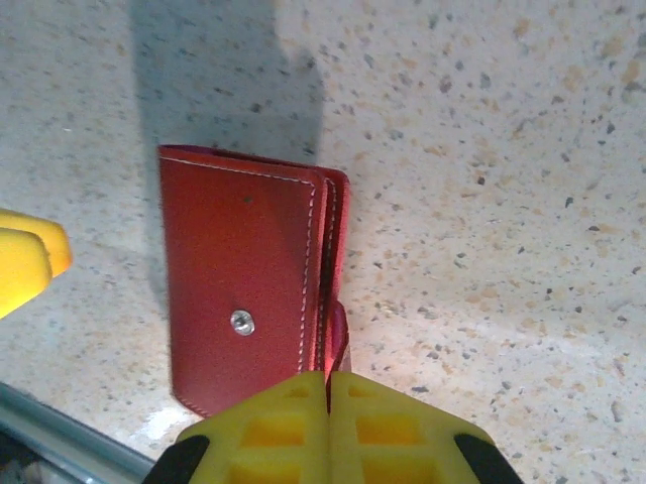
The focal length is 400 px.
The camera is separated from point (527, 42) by 95 millimeters.
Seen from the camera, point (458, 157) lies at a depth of 109 millimeters.
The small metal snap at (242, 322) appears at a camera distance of 130 millimeters.
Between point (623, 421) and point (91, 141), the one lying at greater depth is point (91, 141).
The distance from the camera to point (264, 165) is 110 millimeters.
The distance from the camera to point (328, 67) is 119 millimeters.
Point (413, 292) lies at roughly 126 millimeters from the camera.
